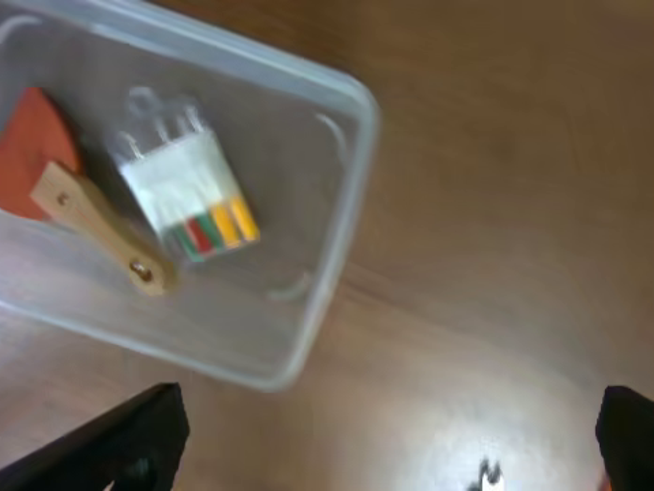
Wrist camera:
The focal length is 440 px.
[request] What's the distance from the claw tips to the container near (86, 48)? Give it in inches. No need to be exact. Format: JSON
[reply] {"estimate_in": 15}
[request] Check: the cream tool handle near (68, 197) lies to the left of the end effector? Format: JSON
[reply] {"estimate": true}
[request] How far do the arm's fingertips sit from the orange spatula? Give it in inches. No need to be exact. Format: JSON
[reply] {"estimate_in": 14}
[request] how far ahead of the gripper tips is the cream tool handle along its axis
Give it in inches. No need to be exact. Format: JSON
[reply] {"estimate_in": 9}
